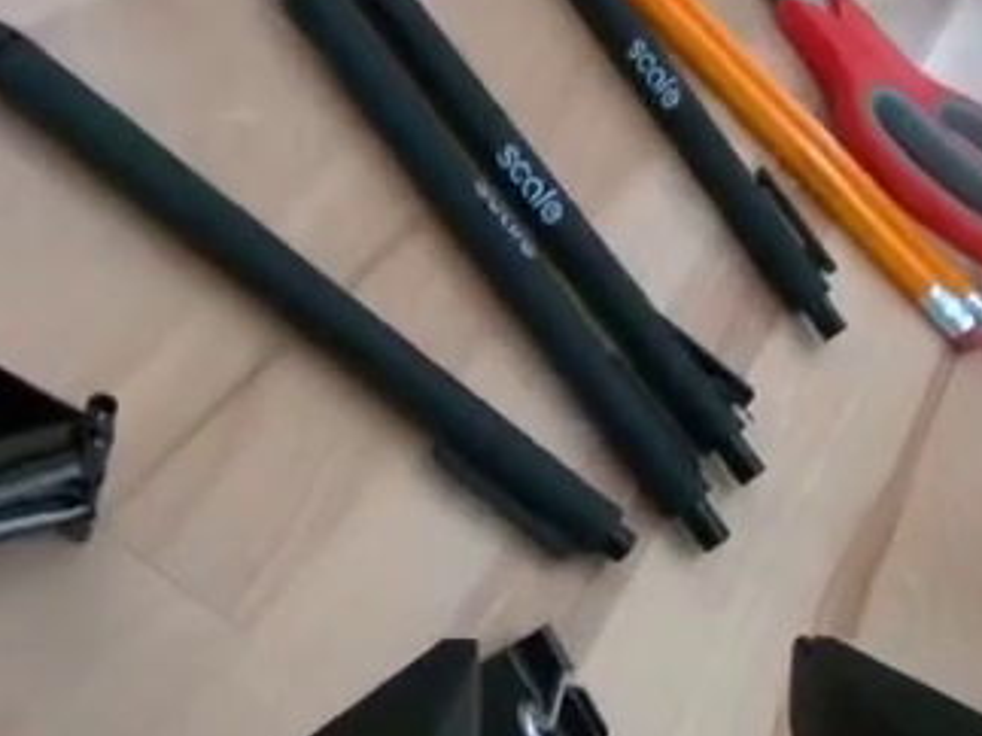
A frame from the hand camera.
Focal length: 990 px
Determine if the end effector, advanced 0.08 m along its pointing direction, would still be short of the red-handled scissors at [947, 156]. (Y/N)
Y.
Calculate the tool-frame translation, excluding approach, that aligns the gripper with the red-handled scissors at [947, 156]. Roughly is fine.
The alignment correction needed for the red-handled scissors at [947, 156] in the gripper's own frame is 0.10 m to the right and 0.05 m up.
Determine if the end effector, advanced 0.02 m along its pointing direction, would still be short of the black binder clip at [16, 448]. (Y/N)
N.
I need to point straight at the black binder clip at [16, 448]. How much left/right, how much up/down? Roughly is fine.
It needs 0.07 m to the left and 0.02 m up.
